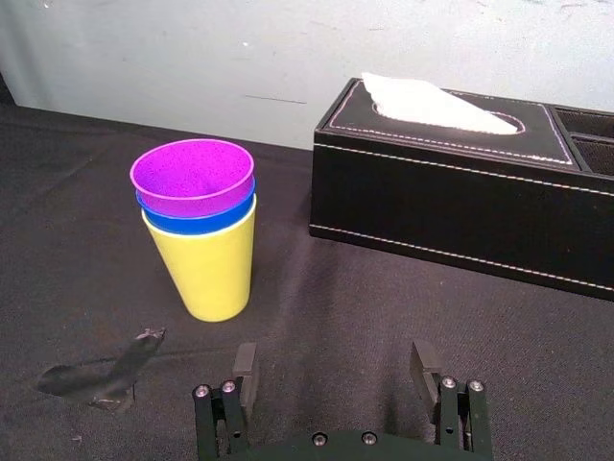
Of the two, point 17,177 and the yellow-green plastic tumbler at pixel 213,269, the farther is point 17,177.
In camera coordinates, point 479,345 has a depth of 243 mm.
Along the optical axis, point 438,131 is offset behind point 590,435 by 67 mm.
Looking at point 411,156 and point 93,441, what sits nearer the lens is point 93,441.
